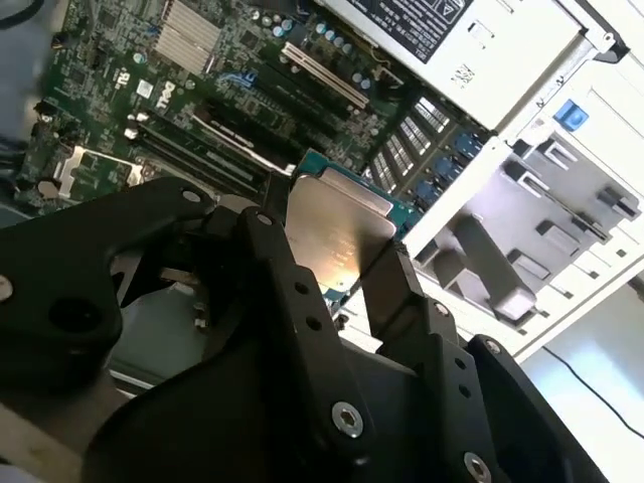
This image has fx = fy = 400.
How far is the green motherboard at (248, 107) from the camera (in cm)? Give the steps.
Physical span ≈ 34.0 cm
Edge pixels: (36, 107), (409, 107)
Apparent span = 409 − 36 = 373 px
Depth = focal length × physical span / apparent span = 400 × 34.0 / 373 = 36.5 cm
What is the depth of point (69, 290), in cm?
6.4
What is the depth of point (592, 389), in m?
0.659
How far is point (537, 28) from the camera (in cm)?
20.7
